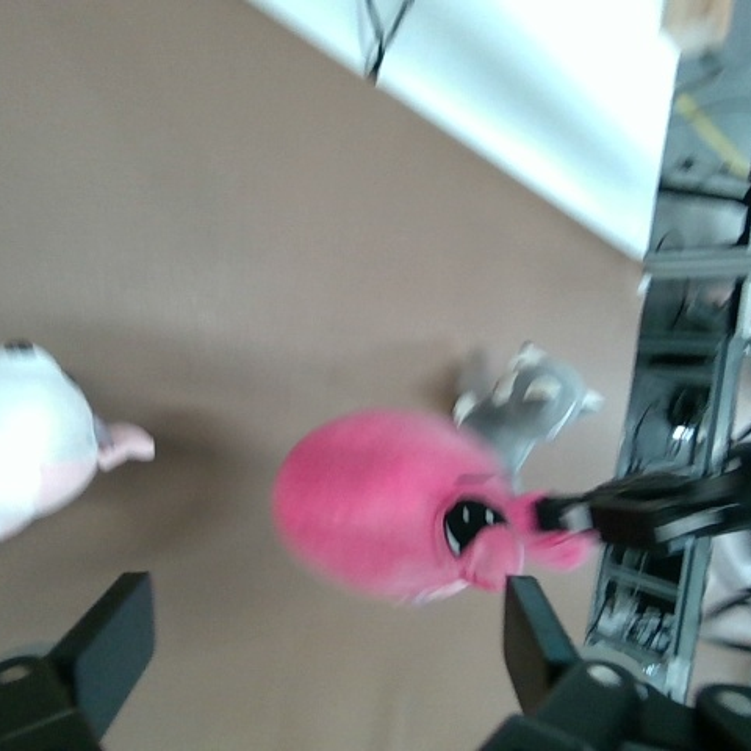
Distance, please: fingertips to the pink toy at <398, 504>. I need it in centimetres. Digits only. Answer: 23.5
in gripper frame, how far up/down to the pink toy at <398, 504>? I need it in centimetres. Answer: 3.8 down
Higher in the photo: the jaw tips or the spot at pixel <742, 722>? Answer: the jaw tips
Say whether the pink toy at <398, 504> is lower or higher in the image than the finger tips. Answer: higher
